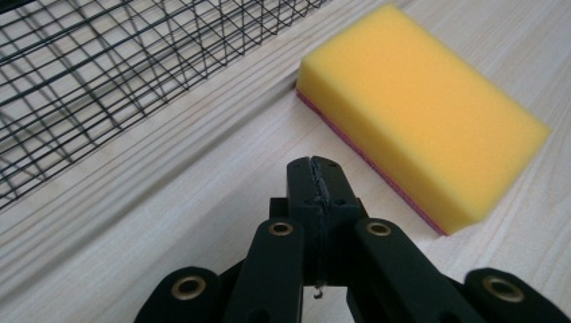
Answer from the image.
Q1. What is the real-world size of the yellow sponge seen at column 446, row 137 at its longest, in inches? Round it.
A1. Approximately 4 in.

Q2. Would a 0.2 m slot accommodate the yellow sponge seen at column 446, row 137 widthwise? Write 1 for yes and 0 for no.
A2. 1

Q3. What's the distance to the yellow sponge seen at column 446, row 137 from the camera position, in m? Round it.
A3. Approximately 0.13 m.

